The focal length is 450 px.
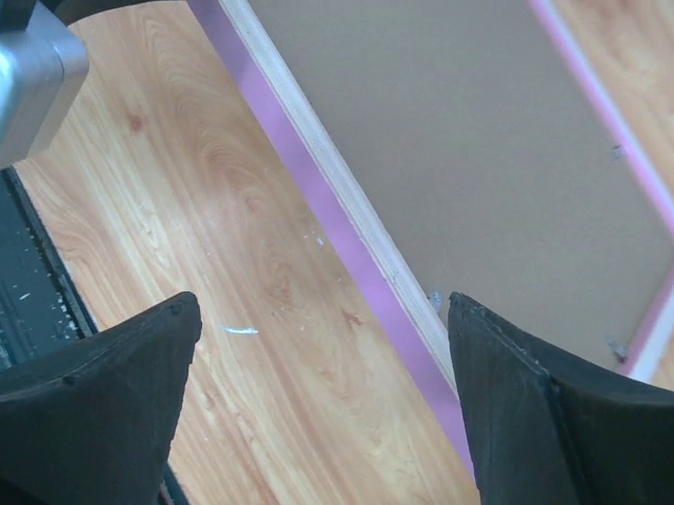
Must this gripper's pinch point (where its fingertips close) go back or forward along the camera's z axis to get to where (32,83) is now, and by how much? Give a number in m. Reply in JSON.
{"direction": "back", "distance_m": 0.053}

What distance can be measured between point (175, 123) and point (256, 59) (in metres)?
0.244

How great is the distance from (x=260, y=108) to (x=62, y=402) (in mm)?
153

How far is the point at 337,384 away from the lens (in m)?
0.402

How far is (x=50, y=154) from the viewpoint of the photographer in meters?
0.405

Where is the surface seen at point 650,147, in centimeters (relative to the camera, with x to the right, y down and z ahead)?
(28.8, -9.6, 41.1)

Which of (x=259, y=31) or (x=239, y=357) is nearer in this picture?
(x=259, y=31)

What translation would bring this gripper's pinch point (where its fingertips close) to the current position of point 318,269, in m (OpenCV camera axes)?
(-0.010, -0.002, 0.255)

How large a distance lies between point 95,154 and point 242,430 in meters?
0.282

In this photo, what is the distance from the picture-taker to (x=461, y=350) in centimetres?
12.6

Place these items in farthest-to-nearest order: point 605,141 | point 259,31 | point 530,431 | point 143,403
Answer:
point 605,141, point 259,31, point 143,403, point 530,431

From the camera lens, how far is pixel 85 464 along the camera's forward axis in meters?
0.084

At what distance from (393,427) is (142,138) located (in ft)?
1.128

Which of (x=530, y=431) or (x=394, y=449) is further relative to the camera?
(x=394, y=449)

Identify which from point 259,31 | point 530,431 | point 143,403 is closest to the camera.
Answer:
point 530,431

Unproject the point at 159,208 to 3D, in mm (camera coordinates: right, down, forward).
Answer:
(-159, -39, 405)

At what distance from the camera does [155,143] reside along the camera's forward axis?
40.7 centimetres

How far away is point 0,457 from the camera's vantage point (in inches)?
2.48

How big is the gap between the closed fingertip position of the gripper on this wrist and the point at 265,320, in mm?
264

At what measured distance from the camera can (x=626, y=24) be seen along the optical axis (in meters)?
0.413

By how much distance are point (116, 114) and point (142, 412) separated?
1.232 ft

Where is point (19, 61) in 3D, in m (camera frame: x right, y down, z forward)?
(-0.065, -0.039, 0.091)

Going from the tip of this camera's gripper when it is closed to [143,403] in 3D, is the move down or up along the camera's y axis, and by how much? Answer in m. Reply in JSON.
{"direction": "down", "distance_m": 0.019}

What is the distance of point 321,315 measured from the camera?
404 millimetres

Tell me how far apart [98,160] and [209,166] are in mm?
101

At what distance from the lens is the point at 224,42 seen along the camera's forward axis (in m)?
0.202

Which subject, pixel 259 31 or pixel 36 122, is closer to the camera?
pixel 36 122
